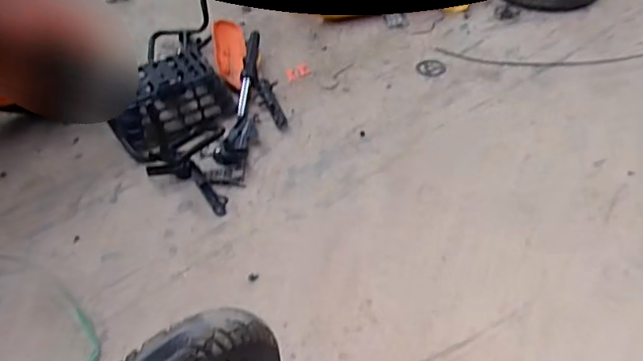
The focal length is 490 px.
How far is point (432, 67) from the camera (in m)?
1.454
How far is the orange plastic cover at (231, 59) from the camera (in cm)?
154.0
